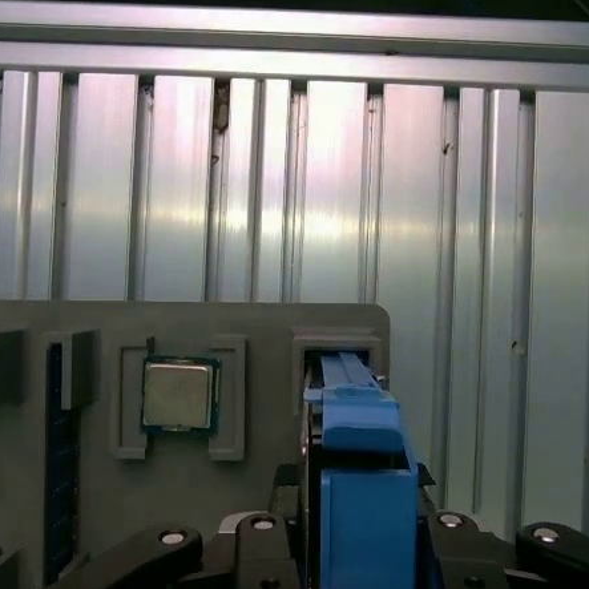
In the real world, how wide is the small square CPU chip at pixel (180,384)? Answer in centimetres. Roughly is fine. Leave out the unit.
3
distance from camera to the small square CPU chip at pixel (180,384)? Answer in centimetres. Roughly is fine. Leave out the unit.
25
